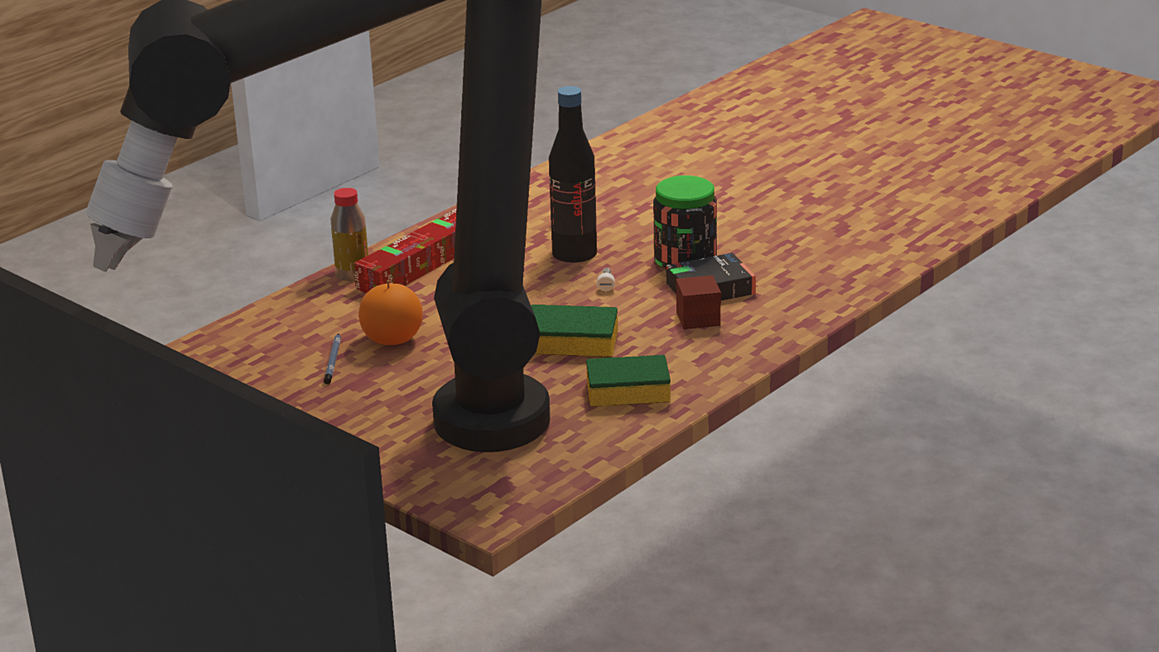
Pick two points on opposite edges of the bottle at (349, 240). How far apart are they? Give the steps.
Actual size ≈ 12.5 cm
Edge pixels: (345, 187), (353, 281)
Size in pixels = sqrt((353 - 345)^2 + (281 - 187)^2) = 94 px
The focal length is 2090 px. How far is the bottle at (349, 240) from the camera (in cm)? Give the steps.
Distance from the camera = focal length * actual size / size in pixels = 2090 * 12.5 / 94 = 277.9 cm
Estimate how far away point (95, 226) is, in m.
2.18
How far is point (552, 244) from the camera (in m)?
2.76
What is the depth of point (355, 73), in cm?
498.8
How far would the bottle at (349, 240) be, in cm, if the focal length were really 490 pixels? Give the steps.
Distance from the camera = focal length * actual size / size in pixels = 490 * 12.5 / 94 = 65.2 cm
